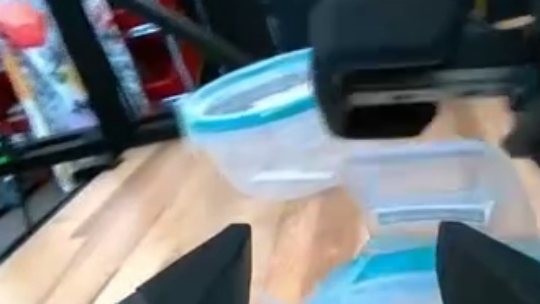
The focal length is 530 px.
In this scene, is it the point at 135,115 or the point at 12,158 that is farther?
the point at 12,158

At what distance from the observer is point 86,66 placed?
63.5cm

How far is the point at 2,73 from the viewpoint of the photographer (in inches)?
99.88

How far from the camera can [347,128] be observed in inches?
6.62

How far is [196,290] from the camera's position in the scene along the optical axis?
75 millimetres

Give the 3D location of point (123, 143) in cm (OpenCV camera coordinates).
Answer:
(-17.8, -1.0, 66.3)

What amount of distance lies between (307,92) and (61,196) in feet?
1.126

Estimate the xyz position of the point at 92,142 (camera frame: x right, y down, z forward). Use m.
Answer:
(-0.217, -0.012, 0.666)

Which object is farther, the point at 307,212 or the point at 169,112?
the point at 169,112

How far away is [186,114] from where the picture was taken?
41.5 centimetres

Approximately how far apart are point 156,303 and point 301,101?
297 mm

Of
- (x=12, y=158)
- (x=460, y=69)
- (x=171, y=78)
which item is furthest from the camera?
(x=171, y=78)

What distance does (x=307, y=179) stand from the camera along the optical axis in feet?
1.323

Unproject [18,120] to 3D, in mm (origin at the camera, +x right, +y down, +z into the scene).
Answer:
(-1228, -153, 2673)

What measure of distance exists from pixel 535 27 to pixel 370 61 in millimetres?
50

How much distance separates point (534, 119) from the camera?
144mm

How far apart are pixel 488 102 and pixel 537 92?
0.335m

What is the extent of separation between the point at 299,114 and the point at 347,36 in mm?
222

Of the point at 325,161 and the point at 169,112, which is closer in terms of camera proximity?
the point at 325,161

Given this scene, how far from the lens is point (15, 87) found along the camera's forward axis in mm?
2500

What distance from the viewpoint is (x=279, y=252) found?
348 mm

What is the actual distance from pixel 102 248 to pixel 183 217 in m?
0.067

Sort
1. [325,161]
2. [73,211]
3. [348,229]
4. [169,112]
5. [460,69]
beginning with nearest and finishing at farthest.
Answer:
[460,69] < [348,229] < [325,161] < [73,211] < [169,112]
